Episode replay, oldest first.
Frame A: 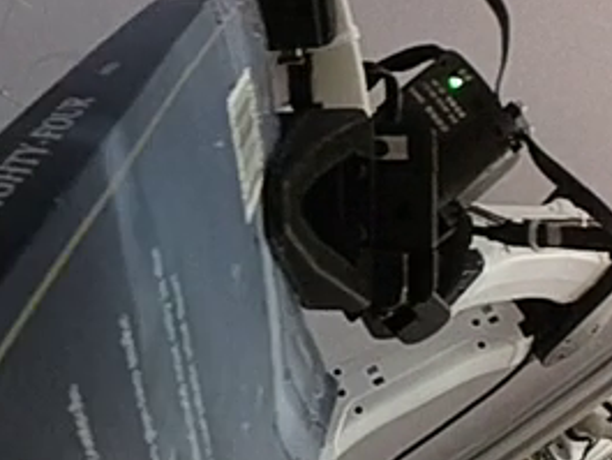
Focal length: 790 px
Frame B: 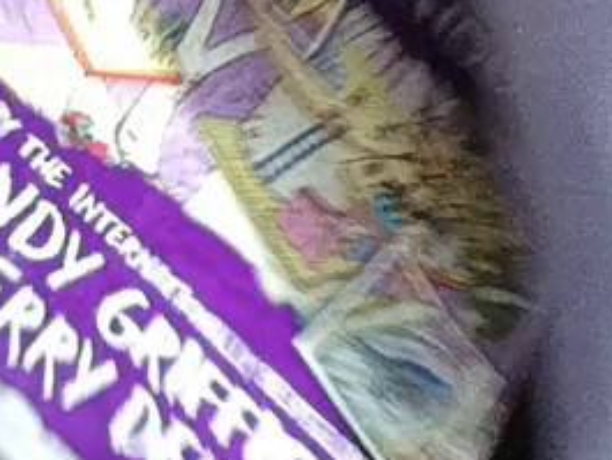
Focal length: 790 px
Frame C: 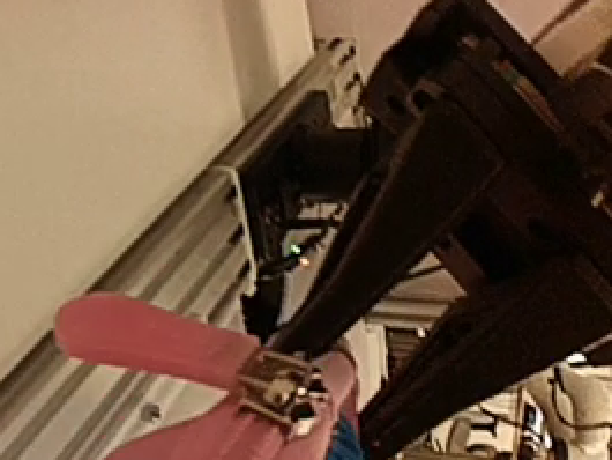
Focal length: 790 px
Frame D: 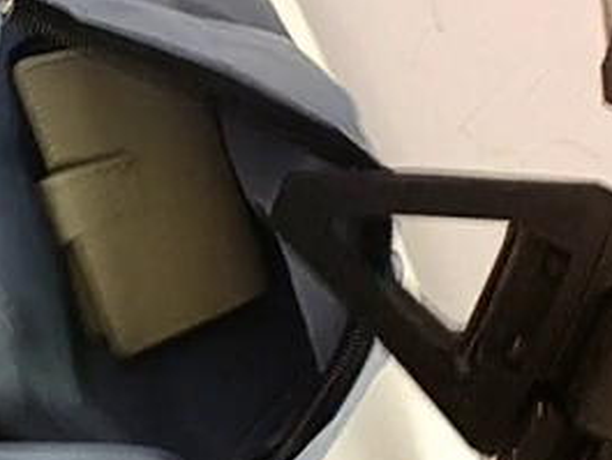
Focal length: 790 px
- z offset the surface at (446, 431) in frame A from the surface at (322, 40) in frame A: 53.5 cm
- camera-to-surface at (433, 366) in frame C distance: 17.6 cm
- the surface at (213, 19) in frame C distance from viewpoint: 53.8 cm
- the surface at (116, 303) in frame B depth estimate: 12.4 cm
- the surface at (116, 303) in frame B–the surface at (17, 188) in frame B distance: 2.5 cm
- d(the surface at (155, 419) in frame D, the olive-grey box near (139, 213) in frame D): 6.6 cm
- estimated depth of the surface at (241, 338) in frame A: 16.7 cm
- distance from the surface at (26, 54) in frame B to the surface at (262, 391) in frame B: 7.2 cm
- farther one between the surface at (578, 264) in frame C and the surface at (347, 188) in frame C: the surface at (347, 188) in frame C
